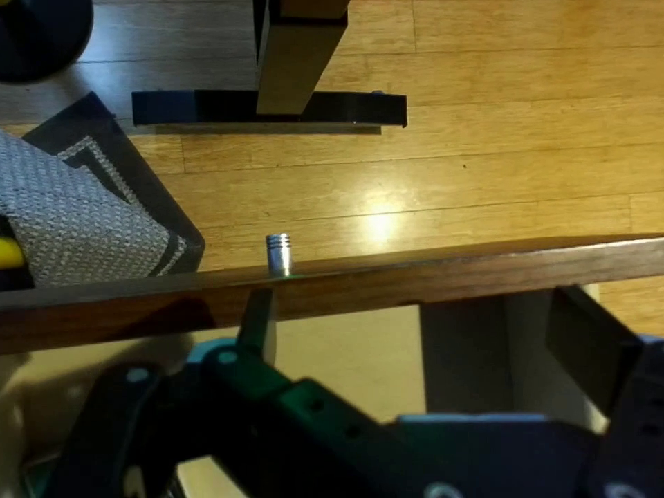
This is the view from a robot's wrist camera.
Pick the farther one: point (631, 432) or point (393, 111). point (393, 111)
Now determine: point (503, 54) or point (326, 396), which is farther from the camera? point (503, 54)
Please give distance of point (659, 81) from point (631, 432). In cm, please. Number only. 167.6
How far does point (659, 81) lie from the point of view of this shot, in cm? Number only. 143.9
